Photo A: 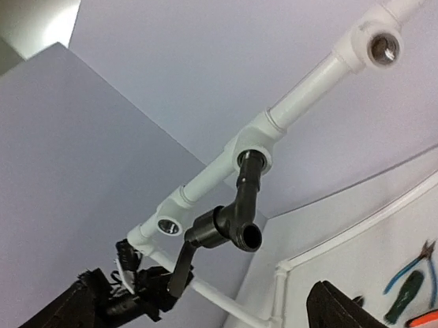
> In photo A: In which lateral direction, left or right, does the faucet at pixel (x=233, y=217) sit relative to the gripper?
right
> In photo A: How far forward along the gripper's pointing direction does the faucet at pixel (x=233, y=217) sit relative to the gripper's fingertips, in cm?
9.2
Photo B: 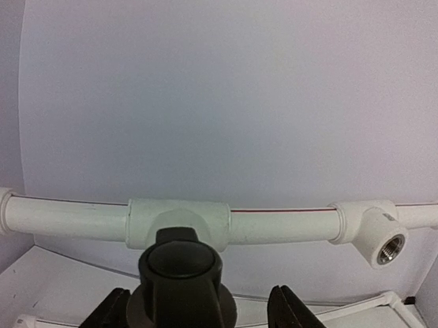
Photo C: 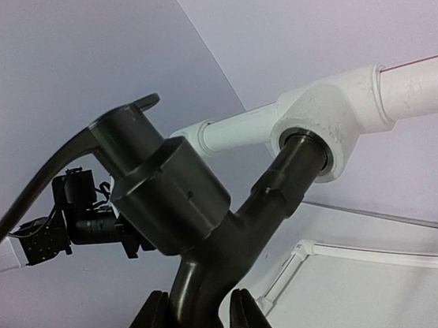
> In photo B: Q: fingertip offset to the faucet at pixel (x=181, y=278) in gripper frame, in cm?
0.5 left; 3.2 up; 1.4 back
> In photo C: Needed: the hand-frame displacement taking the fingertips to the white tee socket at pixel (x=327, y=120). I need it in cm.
5.3 right; 5.8 up; 4.0 forward
